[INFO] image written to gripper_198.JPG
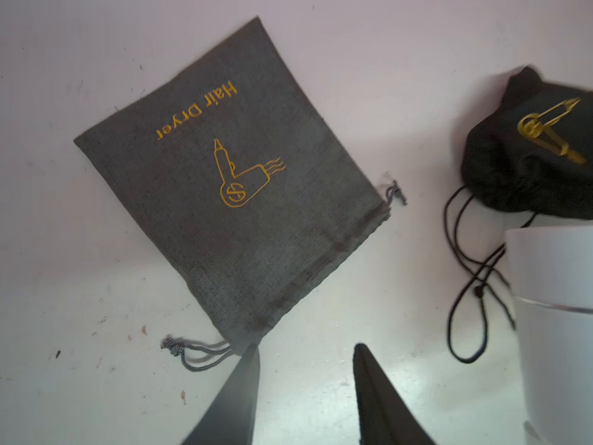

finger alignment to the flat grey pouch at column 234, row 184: left 72 millimetres and up 4 millimetres
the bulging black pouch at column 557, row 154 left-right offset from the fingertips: right 253 millimetres
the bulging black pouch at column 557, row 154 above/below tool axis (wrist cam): up 29 millimetres
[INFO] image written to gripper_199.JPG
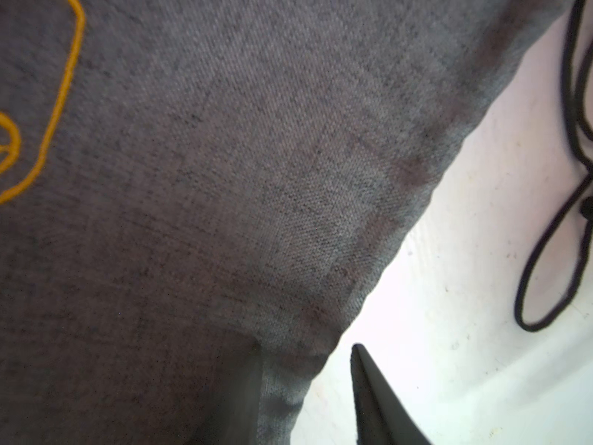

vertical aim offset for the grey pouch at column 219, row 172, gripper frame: up 65 millimetres
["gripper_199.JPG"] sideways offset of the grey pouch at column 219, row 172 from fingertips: left 27 millimetres
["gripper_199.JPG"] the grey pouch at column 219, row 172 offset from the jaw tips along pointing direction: 14 millimetres
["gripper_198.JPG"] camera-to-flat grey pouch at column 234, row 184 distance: 248 millimetres
